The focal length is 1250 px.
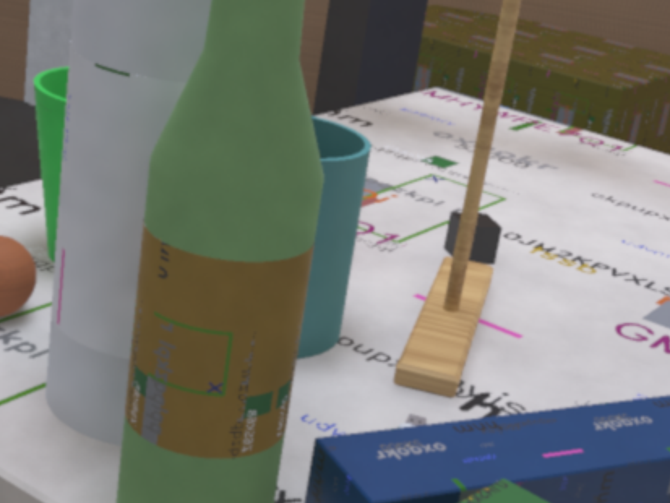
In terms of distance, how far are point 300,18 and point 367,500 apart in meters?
0.168

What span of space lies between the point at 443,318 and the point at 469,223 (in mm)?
52

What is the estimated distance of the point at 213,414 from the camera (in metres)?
0.429

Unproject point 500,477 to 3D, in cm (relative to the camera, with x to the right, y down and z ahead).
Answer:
(6.1, 8.4, 46.6)

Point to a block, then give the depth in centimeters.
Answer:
(482, 237), 76.2 centimeters

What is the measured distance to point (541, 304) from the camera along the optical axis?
28.46 inches

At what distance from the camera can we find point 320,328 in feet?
2.003

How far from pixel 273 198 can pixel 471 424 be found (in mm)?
150

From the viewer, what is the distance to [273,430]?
17.58 inches

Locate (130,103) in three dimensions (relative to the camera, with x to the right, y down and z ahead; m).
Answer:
(-0.076, -0.055, 0.460)

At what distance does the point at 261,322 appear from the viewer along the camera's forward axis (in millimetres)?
421

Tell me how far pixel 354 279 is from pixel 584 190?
11.77 inches

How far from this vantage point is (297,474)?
20.11 inches

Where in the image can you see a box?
[537, 453]

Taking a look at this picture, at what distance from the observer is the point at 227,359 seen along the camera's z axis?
422 millimetres

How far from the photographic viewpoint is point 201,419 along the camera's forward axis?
43.0 centimetres
